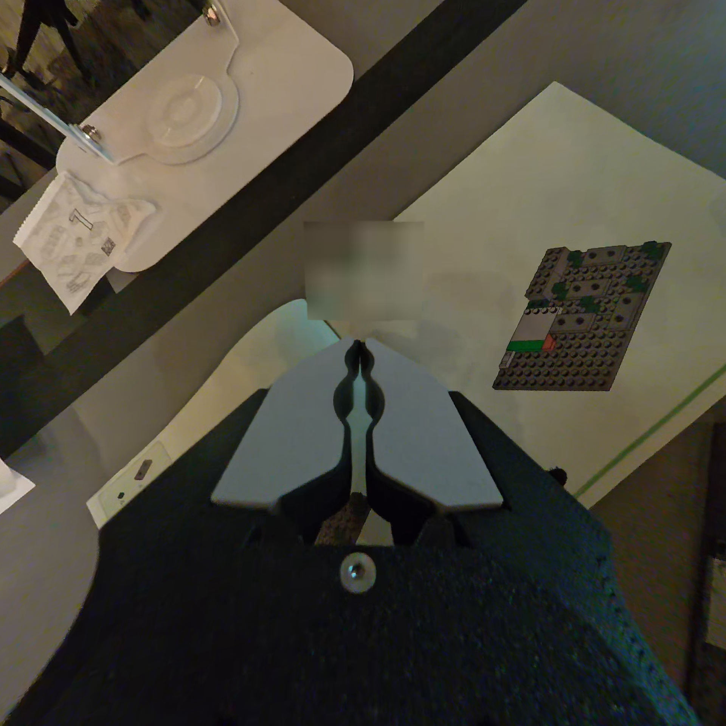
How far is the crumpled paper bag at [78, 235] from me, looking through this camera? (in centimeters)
23.1 cm.
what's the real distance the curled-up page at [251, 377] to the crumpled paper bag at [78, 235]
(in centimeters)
18.8 cm.
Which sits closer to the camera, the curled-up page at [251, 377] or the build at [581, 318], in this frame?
The build.
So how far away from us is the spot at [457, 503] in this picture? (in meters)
0.064 m.
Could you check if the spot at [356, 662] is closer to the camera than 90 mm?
Yep.
